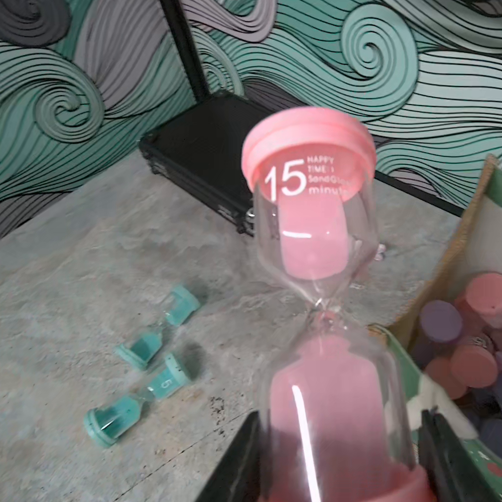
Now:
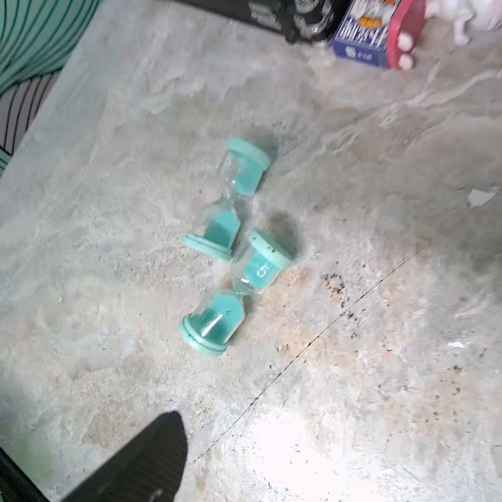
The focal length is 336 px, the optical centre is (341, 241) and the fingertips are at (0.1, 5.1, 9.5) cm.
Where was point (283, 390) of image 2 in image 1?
[147, 489]
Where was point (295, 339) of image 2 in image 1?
[172, 445]
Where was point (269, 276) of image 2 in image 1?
[170, 389]
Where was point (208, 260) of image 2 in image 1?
[126, 368]
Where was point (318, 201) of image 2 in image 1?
[224, 341]
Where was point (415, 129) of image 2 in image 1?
[302, 308]
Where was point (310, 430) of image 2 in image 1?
out of view
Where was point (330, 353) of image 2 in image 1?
[197, 461]
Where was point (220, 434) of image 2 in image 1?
out of view
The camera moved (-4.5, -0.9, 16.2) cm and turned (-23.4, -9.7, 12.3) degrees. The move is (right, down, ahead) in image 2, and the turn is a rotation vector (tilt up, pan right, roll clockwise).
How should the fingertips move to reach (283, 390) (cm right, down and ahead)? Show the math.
Match in image 1: (147, 489)
Lens distortion: small, but non-square pixels can throw off triangulation
Estimated depth ~ 28.1 cm
Right of the camera ~ -4.9 cm
Down from the camera ~ 11.6 cm
Offset = (right, down, depth) - fingertips = (-4.9, 11.6, 28.1) - (0.1, 5.1, 9.5) = (-5.0, 6.5, 18.6) cm
Between the fingers? no
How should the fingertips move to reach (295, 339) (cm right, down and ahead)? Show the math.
Match in image 1: (172, 445)
Lens distortion: small, but non-square pixels can throw off triangulation
Estimated depth ~ 28.9 cm
Right of the camera ~ -4.0 cm
Down from the camera ~ 7.8 cm
Offset = (right, down, depth) - fingertips = (-4.0, 7.8, 28.9) - (0.1, 5.1, 9.5) = (-4.1, 2.7, 19.4) cm
Between the fingers? no
